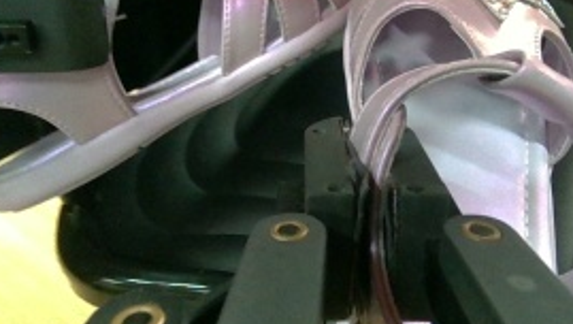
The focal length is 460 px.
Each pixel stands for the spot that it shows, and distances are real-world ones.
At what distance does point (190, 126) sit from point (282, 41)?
0.325 ft

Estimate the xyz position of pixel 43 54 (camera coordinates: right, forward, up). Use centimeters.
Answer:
(-7.1, 13.9, 3.2)

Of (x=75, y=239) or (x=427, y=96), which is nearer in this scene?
(x=427, y=96)

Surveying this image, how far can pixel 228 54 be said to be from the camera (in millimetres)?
166

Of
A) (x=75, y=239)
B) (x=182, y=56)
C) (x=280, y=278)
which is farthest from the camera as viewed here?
(x=182, y=56)

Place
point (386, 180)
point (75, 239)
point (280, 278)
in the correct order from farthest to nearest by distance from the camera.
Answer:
point (75, 239) > point (386, 180) > point (280, 278)

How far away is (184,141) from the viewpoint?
0.810 feet

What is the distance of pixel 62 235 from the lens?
8.91 inches

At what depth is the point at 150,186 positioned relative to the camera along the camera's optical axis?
23.9cm

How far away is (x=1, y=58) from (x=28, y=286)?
0.839 feet

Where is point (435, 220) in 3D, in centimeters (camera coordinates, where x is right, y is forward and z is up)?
(2.6, 7.8, -1.0)

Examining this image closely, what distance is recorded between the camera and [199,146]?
9.53 inches

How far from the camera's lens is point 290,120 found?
23.2 centimetres

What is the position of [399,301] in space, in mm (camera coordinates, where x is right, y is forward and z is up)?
(19, 80, -24)

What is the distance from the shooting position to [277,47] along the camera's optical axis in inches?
6.61

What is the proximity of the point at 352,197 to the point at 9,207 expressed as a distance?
0.473ft

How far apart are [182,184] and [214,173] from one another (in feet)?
0.06

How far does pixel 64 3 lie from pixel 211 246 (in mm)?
112

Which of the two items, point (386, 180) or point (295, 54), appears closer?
point (386, 180)

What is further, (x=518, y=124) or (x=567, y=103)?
(x=518, y=124)

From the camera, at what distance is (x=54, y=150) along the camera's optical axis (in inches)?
6.56

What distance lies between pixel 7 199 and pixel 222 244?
0.267 ft

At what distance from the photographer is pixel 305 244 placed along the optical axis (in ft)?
0.23
